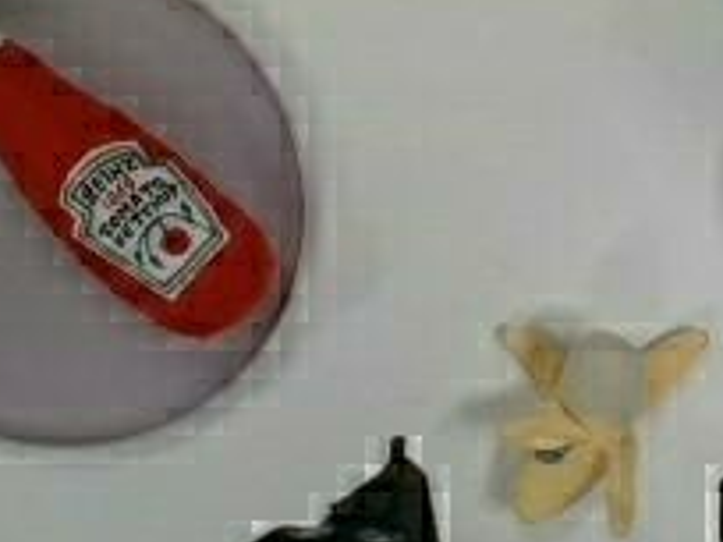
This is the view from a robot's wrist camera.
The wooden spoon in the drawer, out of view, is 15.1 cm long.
Question: Estimate the distance from the camera to the white tabletop at (398, 125). Answer in a sentence.
Answer: The picture puts the white tabletop at (398, 125) at a depth of 22.0 inches.

Question: What's the depth of pixel (696, 306) in this frame? Tell me briefly.
Answer: Pixel (696, 306) is at a depth of 21.9 inches.

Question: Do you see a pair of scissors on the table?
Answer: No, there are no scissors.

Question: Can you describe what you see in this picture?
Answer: A red ketchup bottle-shaped item lies on a round greyish-purple plate on a white surface, with a pale yellow peeled-banana-like object to the right and part of a black object at the bottom edge.

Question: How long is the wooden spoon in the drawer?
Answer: The wooden spoon is 15.1 cm long.

Question: Tell me the distance from the camera to pixel (338, 207). Answer in a sentence.
Answer: In this image, the depth of pixel (338, 207) is roughly 21.9 inches.

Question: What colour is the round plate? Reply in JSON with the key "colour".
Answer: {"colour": "greyish purple"}

